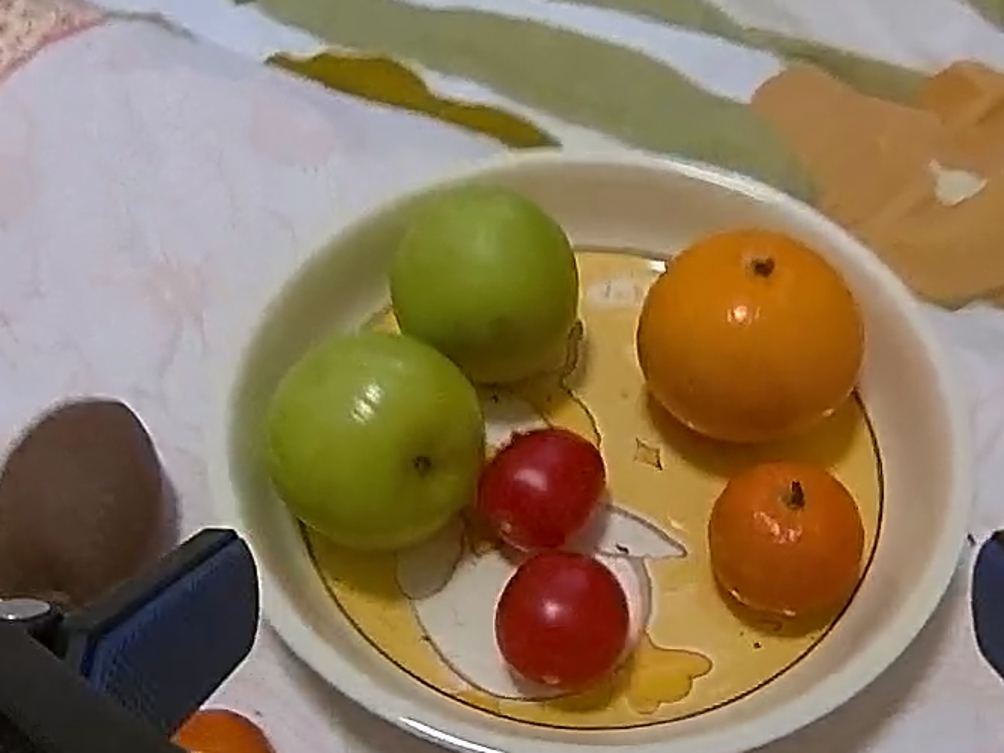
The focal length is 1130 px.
When passing the brown kiwi over to the small red tomato at [559, 609], does the object travel leftward in the photo?
Options: yes | no
no
If the small red tomato at [559, 609] is dragged toward the brown kiwi, which side of the small red tomato at [559, 609] leads, right or left?
Options: left | right
left
